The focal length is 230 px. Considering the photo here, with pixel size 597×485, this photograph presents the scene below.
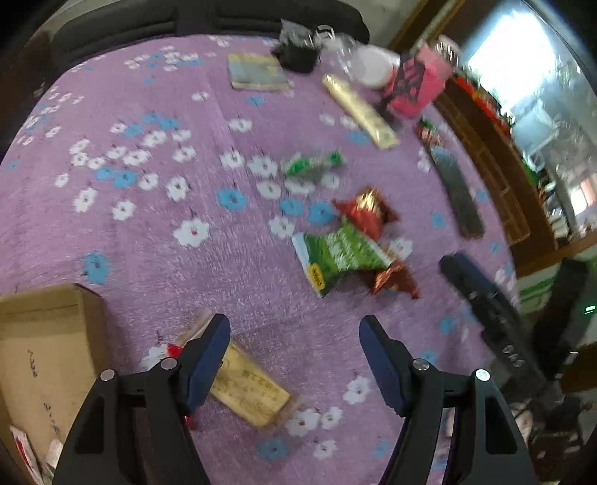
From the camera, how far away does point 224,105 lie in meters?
0.213

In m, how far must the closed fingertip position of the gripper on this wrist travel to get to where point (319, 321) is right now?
0.047

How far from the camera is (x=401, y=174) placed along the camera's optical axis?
0.849 ft

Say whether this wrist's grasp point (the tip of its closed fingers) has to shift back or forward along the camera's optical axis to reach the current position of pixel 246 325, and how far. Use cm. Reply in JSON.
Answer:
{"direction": "forward", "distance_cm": 2.4}

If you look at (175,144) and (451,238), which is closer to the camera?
(175,144)

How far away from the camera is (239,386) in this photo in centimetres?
13.1

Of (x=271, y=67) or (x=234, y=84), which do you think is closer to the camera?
(x=234, y=84)

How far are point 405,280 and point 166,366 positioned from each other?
0.593 ft

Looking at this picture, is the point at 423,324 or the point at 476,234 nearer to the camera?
the point at 423,324

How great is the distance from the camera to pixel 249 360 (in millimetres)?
140

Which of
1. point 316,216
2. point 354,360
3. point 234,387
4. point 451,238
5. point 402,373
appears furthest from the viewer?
point 451,238

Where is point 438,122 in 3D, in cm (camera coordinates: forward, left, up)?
(36.0, -31.2, 29.2)

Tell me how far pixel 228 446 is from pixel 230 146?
255 millimetres

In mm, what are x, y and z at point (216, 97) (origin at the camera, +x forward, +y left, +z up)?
(215, 94, 192)

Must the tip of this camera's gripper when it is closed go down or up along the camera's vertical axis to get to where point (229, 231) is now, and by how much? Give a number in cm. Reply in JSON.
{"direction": "up", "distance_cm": 5.5}

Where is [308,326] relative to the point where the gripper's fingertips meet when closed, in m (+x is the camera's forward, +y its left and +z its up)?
(0.037, -0.011, -0.017)

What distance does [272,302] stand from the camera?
165 millimetres

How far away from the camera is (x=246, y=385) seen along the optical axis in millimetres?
133

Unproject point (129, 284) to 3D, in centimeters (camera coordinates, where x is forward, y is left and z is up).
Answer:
(13.5, 12.1, -2.0)

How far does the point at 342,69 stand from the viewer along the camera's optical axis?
1.034 ft

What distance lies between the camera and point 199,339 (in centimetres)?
8.9

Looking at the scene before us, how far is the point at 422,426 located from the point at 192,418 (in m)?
0.148

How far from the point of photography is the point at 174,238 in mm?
155

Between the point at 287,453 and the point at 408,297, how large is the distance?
17.8 centimetres

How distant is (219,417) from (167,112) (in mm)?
296

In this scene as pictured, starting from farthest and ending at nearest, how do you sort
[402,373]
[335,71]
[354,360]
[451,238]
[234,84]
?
[335,71] > [451,238] > [234,84] > [354,360] > [402,373]

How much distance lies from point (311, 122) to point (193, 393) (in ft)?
0.925
